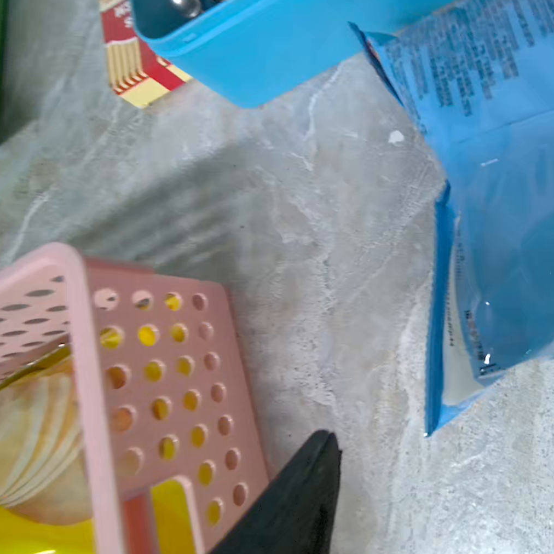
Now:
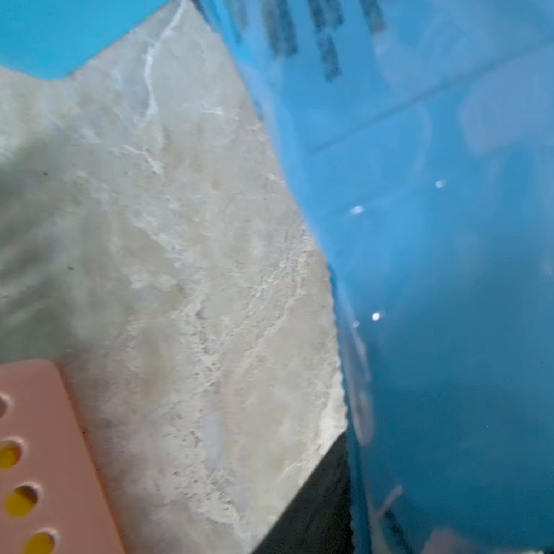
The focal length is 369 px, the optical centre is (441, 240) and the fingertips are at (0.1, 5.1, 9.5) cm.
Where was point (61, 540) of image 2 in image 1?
[225, 394]
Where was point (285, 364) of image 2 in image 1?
[380, 298]
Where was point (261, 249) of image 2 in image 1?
[372, 223]
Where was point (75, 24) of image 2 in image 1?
[275, 78]
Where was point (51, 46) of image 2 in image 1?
[257, 89]
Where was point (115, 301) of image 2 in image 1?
[270, 250]
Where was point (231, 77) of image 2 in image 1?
[367, 114]
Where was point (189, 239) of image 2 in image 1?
[325, 213]
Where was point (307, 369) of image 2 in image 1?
[395, 302]
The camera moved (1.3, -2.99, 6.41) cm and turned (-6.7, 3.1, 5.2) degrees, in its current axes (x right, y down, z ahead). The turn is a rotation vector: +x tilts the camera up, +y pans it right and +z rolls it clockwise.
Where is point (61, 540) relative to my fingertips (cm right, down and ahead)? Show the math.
Same point in image 1: (225, 394)
Lens distortion: small
Corrected for the turn = (225, 394) rotated by (6.7, -3.1, -5.2) degrees = (221, 369)
Shift in y = 369 - 540 = -171 px
Pixels from centre = 369 - 240 = 129 px
Depth = (focal length * move down - pixels from centre * move ahead) / shift = (369 * (-2.99) - 129 * 6.41) / (-171) = (-1103.31 - 826.89) / (-171) = -1930.2 / (-171) = 11.3 cm
Right of the camera: about -11.7 cm
Down from the camera: about 8.6 cm
Offset = (right, down, depth) - fingertips = (-11.7, 8.6, 11.3) - (0.1, 5.1, 9.5) = (-11.8, 3.5, 1.8) cm
Would closing now pinch that exact spot? no
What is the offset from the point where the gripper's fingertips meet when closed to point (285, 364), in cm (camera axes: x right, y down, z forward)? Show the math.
Same point in image 1: (380, 298)
Lens distortion: small
Corrected for the turn = (380, 298) rotated by (6.7, -3.1, -5.2) degrees = (364, 261)
Shift in y = 261 - 364 = -103 px
Pixels from centre = 261 - 240 = 21 px
Depth = (focal length * move down - pixels from centre * move ahead) / shift = (369 * (-2.99) - 21 * 6.41) / (-103) = (-1103.31 - 134.61) / (-103) = -1237.92 / (-103) = 12.0 cm
Right of the camera: about -5.1 cm
Down from the camera: about 3.8 cm
Offset = (right, down, depth) - fingertips = (-5.1, 3.8, 12.0) - (0.1, 5.1, 9.5) = (-5.2, -1.3, 2.5) cm
Would closing now pinch that exact spot? no
